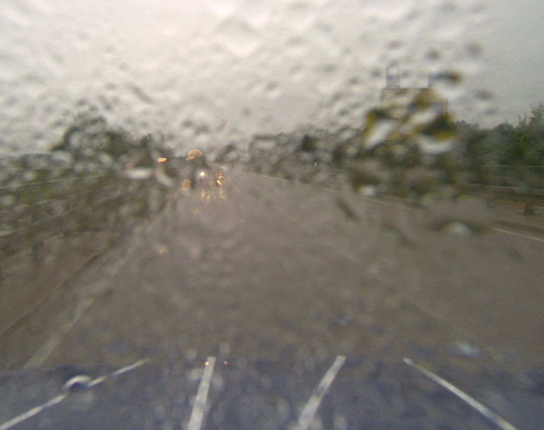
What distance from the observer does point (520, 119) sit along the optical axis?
19.9m

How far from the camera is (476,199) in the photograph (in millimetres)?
10765

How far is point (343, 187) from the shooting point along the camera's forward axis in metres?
20.7

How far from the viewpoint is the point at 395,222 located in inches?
411

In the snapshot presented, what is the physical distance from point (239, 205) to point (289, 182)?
13.8 m

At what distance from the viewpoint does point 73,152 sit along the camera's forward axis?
27.2 meters

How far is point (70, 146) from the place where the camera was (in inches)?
1074

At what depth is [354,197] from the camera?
16.6 meters

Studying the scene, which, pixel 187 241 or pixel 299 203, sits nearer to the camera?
pixel 187 241

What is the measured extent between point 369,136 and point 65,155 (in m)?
23.0

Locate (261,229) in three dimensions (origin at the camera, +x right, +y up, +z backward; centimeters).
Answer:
(-32, -33, -951)

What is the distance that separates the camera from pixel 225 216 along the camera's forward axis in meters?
11.8

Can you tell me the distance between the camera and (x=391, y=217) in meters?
11.3

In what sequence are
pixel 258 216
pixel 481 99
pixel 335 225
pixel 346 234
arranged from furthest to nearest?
1. pixel 481 99
2. pixel 258 216
3. pixel 335 225
4. pixel 346 234

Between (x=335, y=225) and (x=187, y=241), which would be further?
(x=335, y=225)

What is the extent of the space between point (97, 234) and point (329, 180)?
17107 mm

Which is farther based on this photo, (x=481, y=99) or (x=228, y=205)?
(x=481, y=99)

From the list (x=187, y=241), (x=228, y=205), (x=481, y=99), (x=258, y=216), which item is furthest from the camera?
(x=481, y=99)

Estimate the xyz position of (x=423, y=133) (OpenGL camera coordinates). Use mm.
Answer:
(6448, 3640, -17689)

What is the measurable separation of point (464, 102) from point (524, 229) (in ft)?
33.4

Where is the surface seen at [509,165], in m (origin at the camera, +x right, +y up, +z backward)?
(11.23, 2.54, -20.38)

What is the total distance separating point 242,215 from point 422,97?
1051 cm

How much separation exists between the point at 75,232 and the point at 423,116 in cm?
1562
